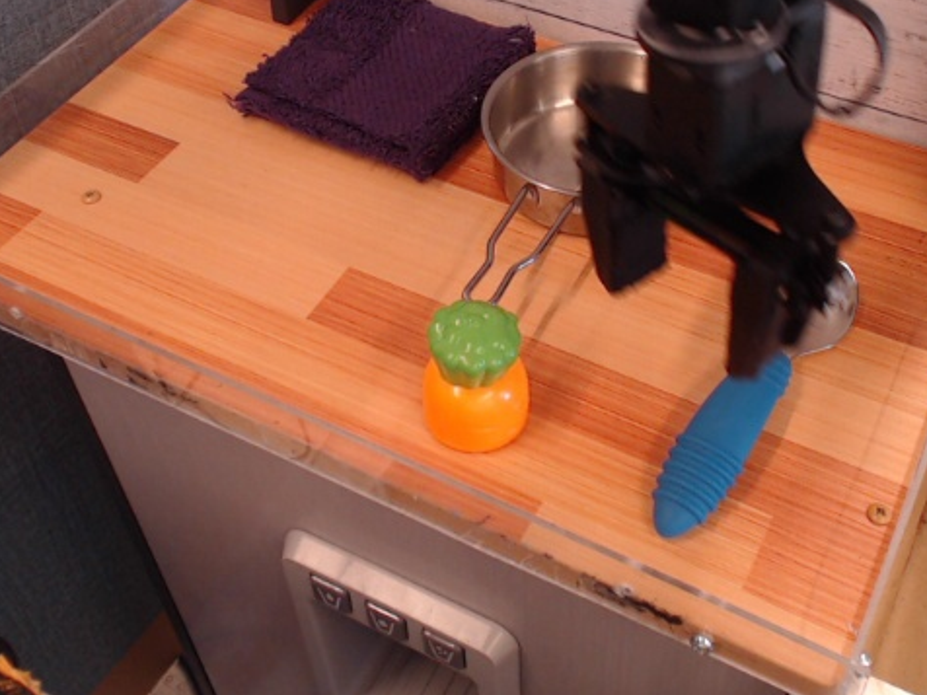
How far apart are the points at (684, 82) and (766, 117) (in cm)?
2.9
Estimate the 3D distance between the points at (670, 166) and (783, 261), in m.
0.042
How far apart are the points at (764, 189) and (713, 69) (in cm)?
4.1
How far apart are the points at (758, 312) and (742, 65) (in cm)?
7.2
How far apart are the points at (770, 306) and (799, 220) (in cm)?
2.9
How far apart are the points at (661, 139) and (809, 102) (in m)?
0.045
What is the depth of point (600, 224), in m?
0.380
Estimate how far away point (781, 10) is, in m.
0.314
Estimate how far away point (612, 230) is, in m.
0.379
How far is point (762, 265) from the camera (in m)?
0.328
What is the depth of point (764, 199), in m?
0.325
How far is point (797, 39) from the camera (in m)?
0.325
